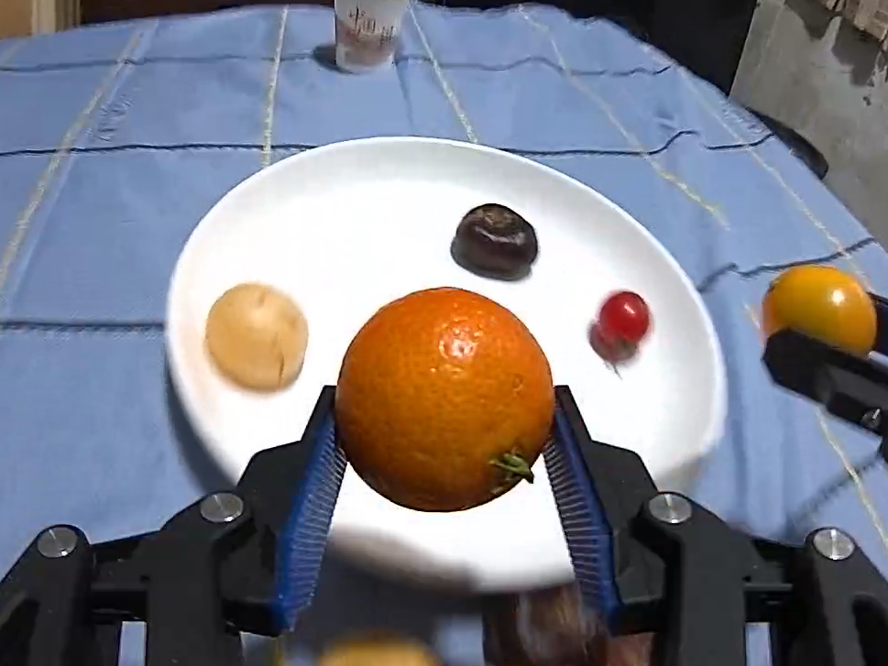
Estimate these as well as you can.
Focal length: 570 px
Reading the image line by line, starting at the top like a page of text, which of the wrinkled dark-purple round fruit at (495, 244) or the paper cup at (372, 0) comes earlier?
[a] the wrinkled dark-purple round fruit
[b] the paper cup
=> [b]
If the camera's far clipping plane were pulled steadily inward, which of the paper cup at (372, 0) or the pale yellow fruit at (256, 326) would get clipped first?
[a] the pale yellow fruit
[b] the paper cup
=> [b]
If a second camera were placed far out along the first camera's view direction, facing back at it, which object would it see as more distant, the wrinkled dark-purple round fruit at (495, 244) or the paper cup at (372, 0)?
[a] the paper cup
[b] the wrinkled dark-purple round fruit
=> [b]
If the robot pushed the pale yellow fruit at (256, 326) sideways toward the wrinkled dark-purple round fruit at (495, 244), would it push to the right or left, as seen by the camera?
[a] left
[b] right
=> [b]
